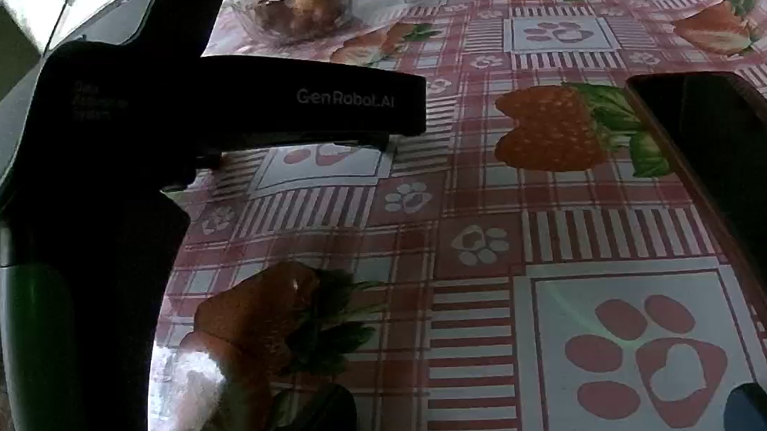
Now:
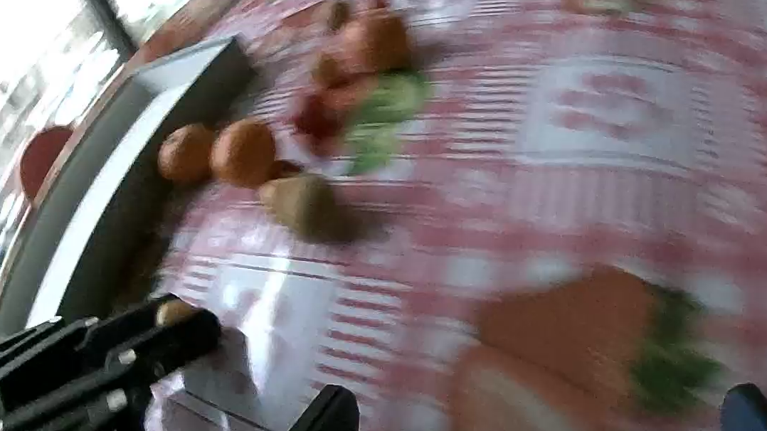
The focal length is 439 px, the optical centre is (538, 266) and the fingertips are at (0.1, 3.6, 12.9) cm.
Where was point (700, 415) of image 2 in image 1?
[343, 371]
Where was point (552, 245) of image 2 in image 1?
[255, 252]
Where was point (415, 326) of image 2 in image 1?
[163, 325]
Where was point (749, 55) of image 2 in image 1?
[476, 74]
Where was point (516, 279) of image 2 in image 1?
[227, 281]
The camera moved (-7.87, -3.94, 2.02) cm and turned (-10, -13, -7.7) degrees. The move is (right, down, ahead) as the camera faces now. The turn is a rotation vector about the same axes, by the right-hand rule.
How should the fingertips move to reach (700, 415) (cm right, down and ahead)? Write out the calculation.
Match in image 1: (343, 371)
Lens distortion: too large to triangulate
Depth ~ 11.4 cm
Right of the camera ~ 4.6 cm
Down from the camera ~ 4.3 cm
From the fingertips = (right, down, depth) - fingertips = (4.6, 4.3, 11.4) - (0.1, 3.6, 12.9) = (4.5, 0.7, -1.5) cm
Would the fingertips close on that exact spot? maybe
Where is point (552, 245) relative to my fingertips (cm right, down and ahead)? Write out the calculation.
Match in image 1: (255, 252)
Lens distortion: too large to triangulate
Depth ~ 14.8 cm
Right of the camera = (x - centre x) * depth / focal length = (552 - 538) * 14.8 / 439 = 0.5 cm
Down from the camera = (y - centre y) * depth / focal length = (245 - 266) * 14.8 / 439 = -0.7 cm
From the fingertips = (right, down, depth) - fingertips = (0.5, -0.7, 14.8) - (0.1, 3.6, 12.9) = (0.4, -4.3, 1.9) cm
Would the fingertips close on that exact spot? no
